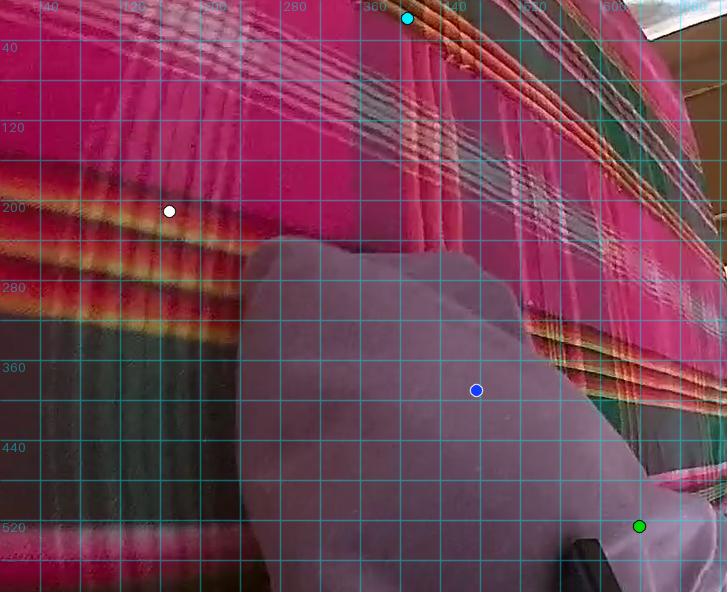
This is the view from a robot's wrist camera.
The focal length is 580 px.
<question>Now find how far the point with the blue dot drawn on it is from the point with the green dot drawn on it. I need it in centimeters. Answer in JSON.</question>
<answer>{"result_cm": 6.3}</answer>
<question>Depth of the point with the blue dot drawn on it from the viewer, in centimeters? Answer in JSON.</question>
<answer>{"result_cm": 11.8}</answer>
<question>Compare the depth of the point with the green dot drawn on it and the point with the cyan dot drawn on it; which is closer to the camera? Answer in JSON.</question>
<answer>{"result": "point with the green dot drawn on it"}</answer>
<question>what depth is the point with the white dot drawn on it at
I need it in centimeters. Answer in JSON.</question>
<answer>{"result_cm": 12.1}</answer>
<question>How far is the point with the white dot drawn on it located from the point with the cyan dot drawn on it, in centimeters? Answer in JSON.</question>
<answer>{"result_cm": 13.6}</answer>
